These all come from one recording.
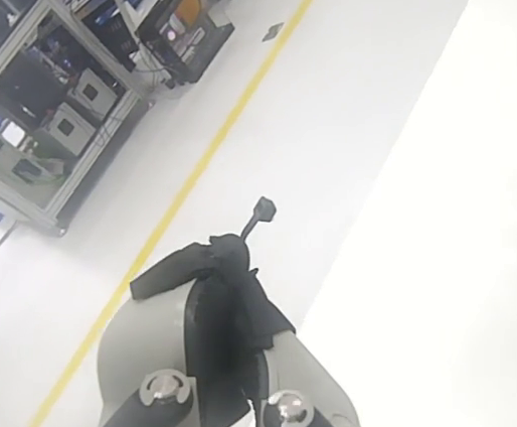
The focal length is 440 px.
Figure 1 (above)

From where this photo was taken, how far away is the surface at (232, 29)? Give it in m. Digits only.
3.23
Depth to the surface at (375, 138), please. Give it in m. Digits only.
1.67
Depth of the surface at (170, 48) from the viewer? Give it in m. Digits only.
3.04
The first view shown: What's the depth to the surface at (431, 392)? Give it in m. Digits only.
0.38
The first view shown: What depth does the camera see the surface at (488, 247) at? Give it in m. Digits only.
0.44
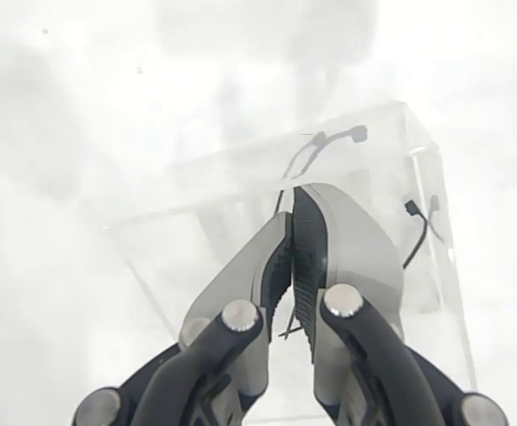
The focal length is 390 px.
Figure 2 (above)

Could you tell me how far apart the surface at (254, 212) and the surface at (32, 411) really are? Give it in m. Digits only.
0.21
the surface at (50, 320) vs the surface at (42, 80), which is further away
surface at (50, 320)
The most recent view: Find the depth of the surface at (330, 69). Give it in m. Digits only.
0.12
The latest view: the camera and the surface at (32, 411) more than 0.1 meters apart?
Yes.
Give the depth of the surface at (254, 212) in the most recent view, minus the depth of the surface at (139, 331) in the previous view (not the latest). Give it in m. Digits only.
0.04
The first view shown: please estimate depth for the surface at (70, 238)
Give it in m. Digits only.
2.93
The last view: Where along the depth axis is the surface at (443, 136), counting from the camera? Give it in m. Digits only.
0.12
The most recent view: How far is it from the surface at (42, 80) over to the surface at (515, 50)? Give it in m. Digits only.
0.16
